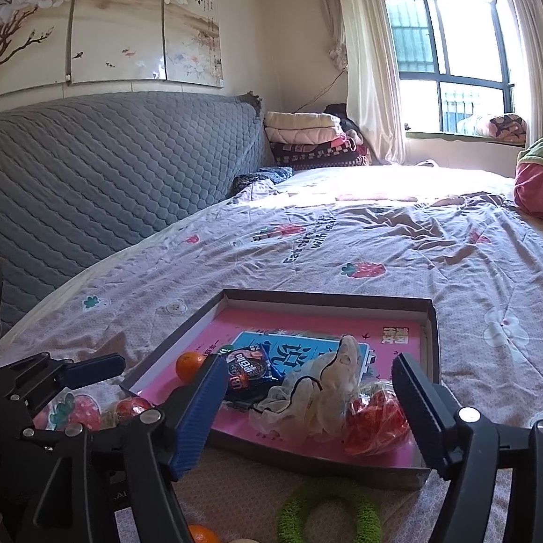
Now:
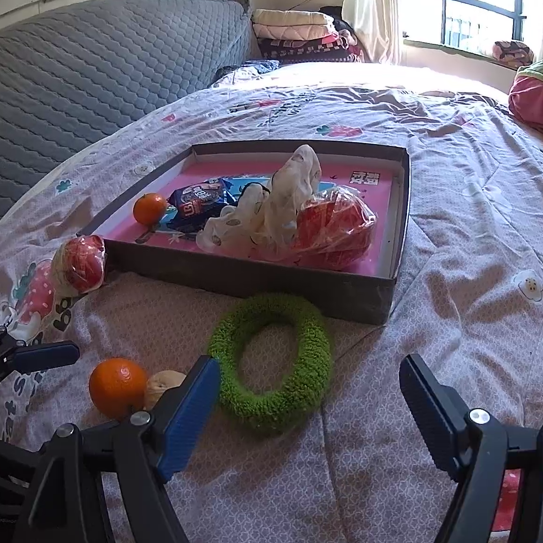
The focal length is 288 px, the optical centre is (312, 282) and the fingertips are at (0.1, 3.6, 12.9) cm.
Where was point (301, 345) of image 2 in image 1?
[358, 524]
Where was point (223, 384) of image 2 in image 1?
out of view
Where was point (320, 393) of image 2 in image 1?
out of view
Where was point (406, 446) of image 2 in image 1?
out of view
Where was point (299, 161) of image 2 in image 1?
[346, 363]
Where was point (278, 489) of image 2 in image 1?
out of view
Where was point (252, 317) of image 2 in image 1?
[312, 497]
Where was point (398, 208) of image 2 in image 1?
[428, 366]
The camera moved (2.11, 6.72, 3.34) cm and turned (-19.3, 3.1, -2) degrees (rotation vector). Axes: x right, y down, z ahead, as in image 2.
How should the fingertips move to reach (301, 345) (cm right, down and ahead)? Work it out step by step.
In image 1: (358, 524)
Lens distortion: too large to triangulate
Depth by eye ≈ 13.7 cm
Right of the camera = (x − centre x) × depth / focal length = (301 − 312) × 13.7 / 288 = -0.5 cm
Down from the camera = (y − centre y) × depth / focal length = (345 − 282) × 13.7 / 288 = 3.0 cm
From the fingertips = (right, down, depth) − fingertips = (-0.5, 3.0, 13.7) − (0.1, 3.6, 12.9) = (-0.6, -0.6, 0.8) cm
Between the fingers? maybe
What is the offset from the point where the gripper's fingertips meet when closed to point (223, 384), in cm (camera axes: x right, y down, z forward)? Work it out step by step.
In image 1: out of view, so can't triangulate
Depth by eye ≈ 12.8 cm
Right of the camera ≈ -4.3 cm
Down from the camera ≈ 4.9 cm
From the fingertips = (right, down, depth) − fingertips = (-4.3, 4.9, 12.8) − (0.1, 3.6, 12.9) = (-4.4, 1.3, -0.1) cm
Between the fingers? maybe
